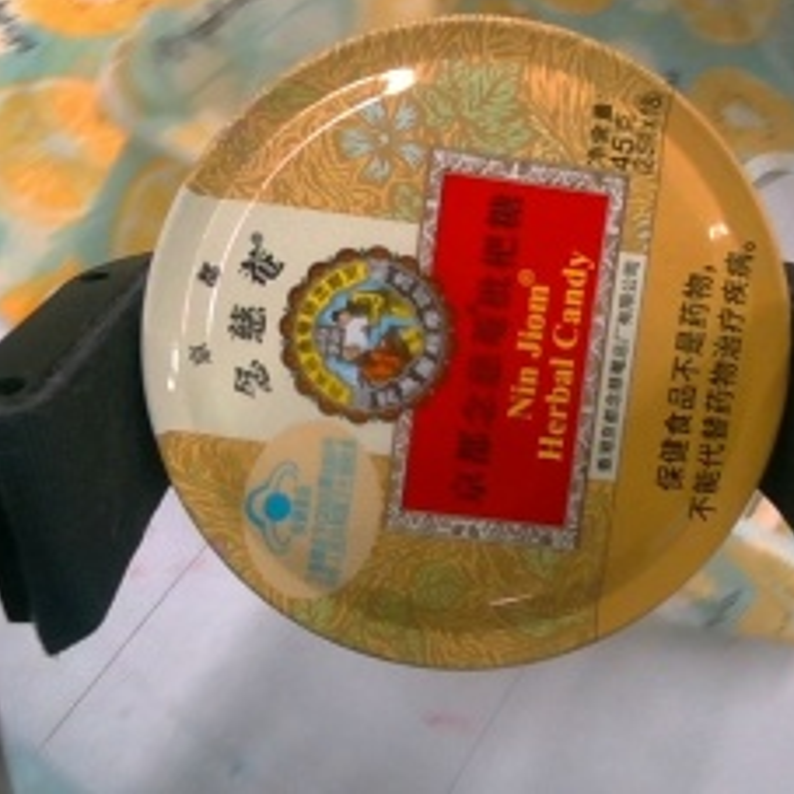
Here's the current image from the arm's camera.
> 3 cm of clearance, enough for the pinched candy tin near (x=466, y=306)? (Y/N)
N
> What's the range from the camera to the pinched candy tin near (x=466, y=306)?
7.6 cm
